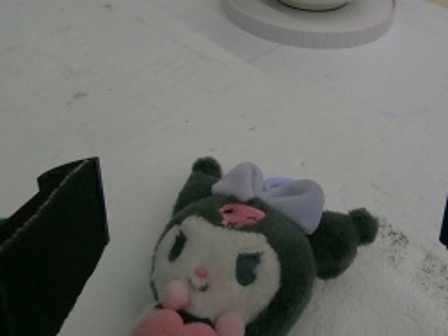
The depth gap between the doll located at [238, 267] and the farther surface at [155, 125] is 12.9 cm.
Between the surface at [366, 187] and the surface at [299, 42], the lens is nearest to the surface at [366, 187].
Between the surface at [445, 174] and the surface at [8, 110], the nearer to the camera turns out to be the surface at [445, 174].
The camera sees the surface at [422, 145] at a depth of 24.4 cm.
In camera coordinates, the surface at [68, 33] has a depth of 34.0 cm.
In the real scene, the surface at [445, 174] and the doll located at [238, 267] are separated by 16.3 cm, point to point.
